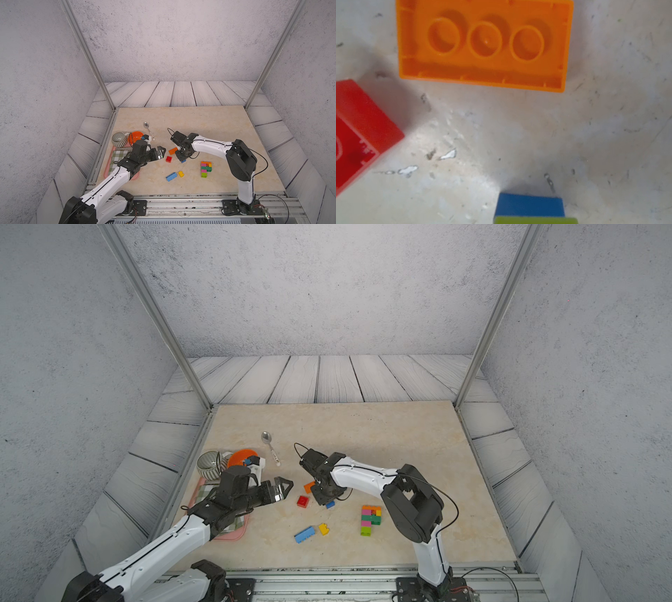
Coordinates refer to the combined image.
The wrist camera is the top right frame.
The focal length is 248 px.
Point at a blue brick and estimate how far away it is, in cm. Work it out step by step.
Location: (528, 205)
Edges: (497, 204), (563, 205)
Apparent span = sqrt((563 - 497)^2 + (205 - 204)^2) = 66 px
Actual span: about 3.1 cm
Distance = focal length * actual span / apparent span = 248 * 3.1 / 66 = 11.6 cm
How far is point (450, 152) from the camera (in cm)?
11.7
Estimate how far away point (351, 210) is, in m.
0.124
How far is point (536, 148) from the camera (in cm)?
11.7
